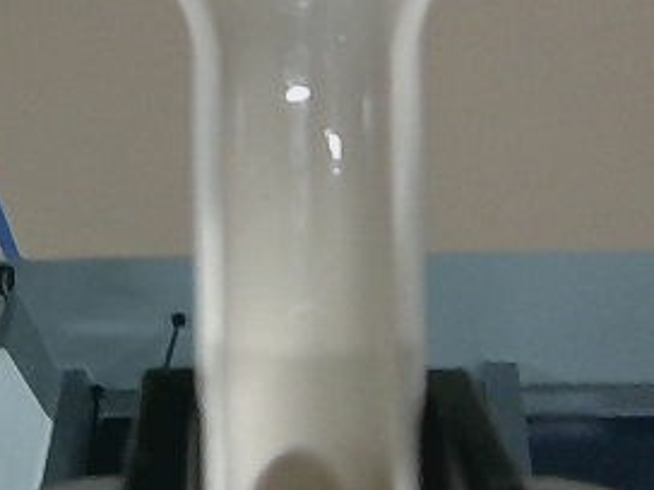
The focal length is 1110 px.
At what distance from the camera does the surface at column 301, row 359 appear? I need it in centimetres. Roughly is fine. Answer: 15 centimetres
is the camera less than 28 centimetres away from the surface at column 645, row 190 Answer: no
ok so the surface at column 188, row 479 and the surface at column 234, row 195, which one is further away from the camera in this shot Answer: the surface at column 234, row 195
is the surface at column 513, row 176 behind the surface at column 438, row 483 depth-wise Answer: yes
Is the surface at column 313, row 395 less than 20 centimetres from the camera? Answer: yes
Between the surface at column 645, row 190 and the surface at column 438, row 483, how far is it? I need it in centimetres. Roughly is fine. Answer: 48 centimetres
